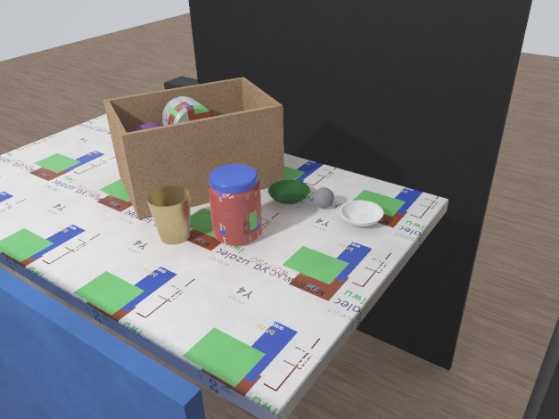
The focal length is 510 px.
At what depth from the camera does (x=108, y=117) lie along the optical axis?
101.2 cm

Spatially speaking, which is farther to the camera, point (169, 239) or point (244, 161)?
point (244, 161)

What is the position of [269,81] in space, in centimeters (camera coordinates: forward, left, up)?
(153.0, 3.0, 38.2)

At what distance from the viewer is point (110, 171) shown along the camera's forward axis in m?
1.128

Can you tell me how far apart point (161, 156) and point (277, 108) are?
23.4cm

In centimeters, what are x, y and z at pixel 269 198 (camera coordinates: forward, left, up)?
(101.2, 2.0, 2.2)

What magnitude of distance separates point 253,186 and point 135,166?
0.223 metres

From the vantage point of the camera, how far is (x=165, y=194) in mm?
897

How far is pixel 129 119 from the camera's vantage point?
41.42 inches

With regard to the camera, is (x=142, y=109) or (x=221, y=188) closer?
(x=221, y=188)

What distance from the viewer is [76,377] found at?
52.6 cm

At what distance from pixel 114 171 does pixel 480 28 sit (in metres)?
0.865

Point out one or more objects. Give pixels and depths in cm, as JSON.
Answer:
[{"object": "bowl", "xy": [361, 213], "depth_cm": 94.8}, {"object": "cup", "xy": [171, 216], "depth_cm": 84.7}, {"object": "ball", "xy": [324, 197], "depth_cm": 94.9}]

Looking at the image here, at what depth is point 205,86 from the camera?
1088 millimetres

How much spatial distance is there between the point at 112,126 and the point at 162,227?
0.247 m

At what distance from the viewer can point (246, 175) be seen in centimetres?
84.5

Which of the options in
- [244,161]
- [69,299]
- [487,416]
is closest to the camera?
[69,299]

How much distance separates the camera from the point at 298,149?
1.584 meters
